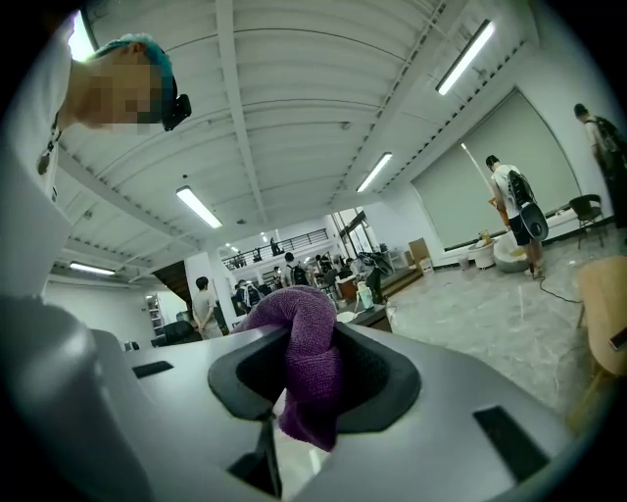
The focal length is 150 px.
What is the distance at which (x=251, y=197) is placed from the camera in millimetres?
2598

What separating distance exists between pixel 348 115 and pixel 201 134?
1.794 metres

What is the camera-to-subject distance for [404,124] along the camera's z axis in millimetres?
1845

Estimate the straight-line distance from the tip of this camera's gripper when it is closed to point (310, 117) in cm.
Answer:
214.0

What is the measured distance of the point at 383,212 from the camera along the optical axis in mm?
4822

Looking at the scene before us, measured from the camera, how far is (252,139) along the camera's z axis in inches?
58.06

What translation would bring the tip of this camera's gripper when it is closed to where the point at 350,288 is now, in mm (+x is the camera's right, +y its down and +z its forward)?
(890, 886, 3478)

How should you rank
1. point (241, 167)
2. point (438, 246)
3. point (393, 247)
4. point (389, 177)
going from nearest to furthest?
point (241, 167)
point (438, 246)
point (389, 177)
point (393, 247)

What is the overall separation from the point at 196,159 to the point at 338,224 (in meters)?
4.218

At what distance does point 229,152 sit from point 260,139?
16.25 inches

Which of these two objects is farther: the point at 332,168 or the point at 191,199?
the point at 332,168

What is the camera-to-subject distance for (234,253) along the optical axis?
4.250 metres

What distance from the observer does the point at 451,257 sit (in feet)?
9.811

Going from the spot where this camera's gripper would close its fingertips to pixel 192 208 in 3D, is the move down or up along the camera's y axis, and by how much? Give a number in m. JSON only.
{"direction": "up", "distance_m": 0.656}

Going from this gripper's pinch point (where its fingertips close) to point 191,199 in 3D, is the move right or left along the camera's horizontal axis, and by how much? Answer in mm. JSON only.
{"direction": "left", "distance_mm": 1596}

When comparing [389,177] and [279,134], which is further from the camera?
[389,177]

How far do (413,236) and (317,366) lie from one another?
497.3 centimetres

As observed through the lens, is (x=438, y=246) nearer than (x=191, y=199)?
No

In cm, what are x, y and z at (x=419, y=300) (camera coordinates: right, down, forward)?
(194.3, 91.5, 234.0)

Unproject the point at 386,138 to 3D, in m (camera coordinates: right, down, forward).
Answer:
(1.289, -2.023, 2.141)

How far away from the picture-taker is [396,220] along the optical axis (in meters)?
4.441

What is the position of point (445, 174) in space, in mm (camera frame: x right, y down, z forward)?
(3110, -1840, 2619)

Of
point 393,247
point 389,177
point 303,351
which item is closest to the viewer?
point 303,351

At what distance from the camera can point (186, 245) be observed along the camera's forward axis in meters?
2.801

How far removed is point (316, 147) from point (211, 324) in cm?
334.5

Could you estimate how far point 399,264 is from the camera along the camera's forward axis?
459.0 cm

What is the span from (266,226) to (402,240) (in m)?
4.166
